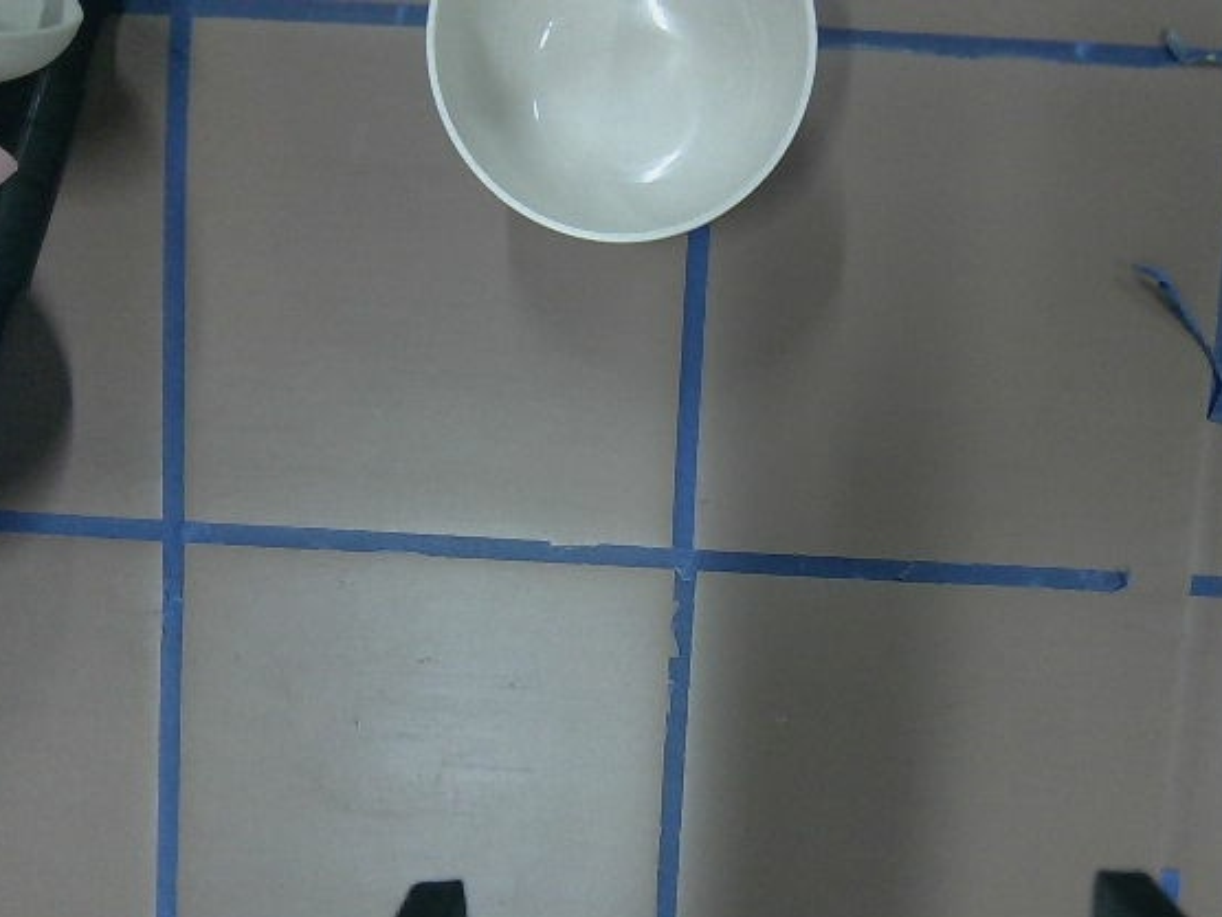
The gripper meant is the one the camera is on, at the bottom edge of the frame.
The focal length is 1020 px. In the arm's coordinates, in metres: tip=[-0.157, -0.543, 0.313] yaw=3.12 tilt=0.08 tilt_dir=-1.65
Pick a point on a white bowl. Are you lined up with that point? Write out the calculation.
White bowl: pixel (620, 100)
Where the gripper would land: (723, 630)
Error right in the picture ≈ -0.041 m
Error up in the picture ≈ 0.241 m
Picture right, in the arm's axes = (cos(yaw), sin(yaw)) = (cos(3.12), sin(3.12)) = (-1.000, 0.022)
Picture up, in the arm's axes = (-sin(yaw), cos(yaw)) = (-0.022, -1.000)
Move = error right × picture right + error up × picture up = -0.041 × (-1.000, 0.022) + 0.241 × (-0.022, -1.000) = (0.036, -0.242) m
New position = tip + move = (-0.157, -0.543) + (0.036, -0.242) = (-0.121, -0.785) m
Length of the move = √(0.036² + (-0.242)²) = 0.245 m
Lined up (within 0.02 m)? 0.245 ≥ 0.02, so no
